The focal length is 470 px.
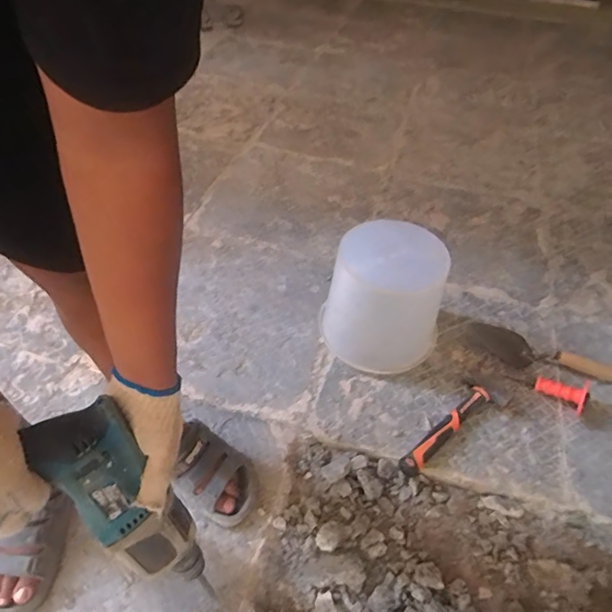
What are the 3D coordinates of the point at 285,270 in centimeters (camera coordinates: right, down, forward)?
(-5.3, -9.1, 120.3)

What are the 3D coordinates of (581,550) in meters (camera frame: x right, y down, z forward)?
(0.496, 0.440, 0.842)

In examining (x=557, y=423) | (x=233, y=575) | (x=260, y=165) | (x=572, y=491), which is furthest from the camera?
(x=260, y=165)

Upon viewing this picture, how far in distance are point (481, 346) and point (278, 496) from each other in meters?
0.569

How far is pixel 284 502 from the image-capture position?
2.735 ft

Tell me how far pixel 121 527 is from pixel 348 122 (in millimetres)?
1771

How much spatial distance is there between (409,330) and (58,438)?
655 millimetres

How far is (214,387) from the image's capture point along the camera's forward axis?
3.111 feet

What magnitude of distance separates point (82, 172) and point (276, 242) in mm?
987

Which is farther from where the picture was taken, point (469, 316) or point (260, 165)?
point (260, 165)

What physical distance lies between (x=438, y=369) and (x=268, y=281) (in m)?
0.473

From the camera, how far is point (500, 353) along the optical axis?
3.596ft

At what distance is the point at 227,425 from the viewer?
36.35 inches

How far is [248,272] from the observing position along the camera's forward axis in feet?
4.040

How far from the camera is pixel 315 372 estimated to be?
1015mm

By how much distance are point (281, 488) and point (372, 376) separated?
1.006 feet

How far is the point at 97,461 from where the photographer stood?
0.448 meters

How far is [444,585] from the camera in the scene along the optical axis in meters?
0.773

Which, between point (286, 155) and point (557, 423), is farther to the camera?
point (286, 155)

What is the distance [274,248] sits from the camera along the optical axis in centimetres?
127.2

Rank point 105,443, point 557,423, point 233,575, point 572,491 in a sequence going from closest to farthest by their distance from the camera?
point 105,443 → point 233,575 → point 572,491 → point 557,423

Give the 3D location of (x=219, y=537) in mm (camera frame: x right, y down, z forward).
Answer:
(-144, 387, 782)

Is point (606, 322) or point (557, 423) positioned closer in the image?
point (557, 423)
